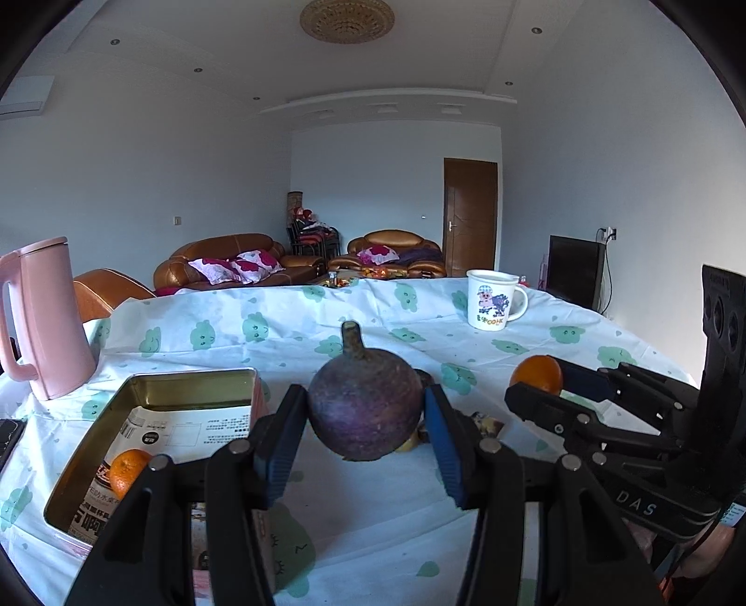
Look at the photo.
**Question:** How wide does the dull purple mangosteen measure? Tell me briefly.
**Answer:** 1.8 in or so.

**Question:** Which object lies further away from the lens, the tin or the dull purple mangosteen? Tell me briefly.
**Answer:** The tin is deeper.

